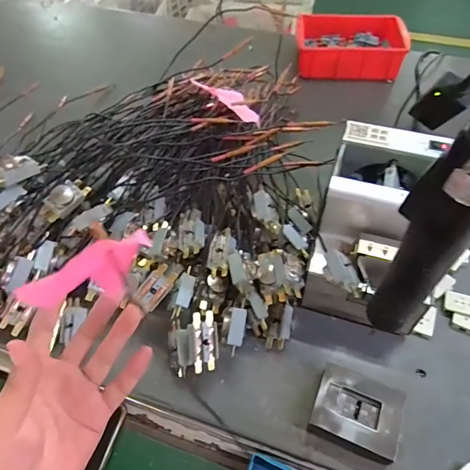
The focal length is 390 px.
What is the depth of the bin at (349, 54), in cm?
77.1
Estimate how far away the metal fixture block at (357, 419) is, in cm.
38.7
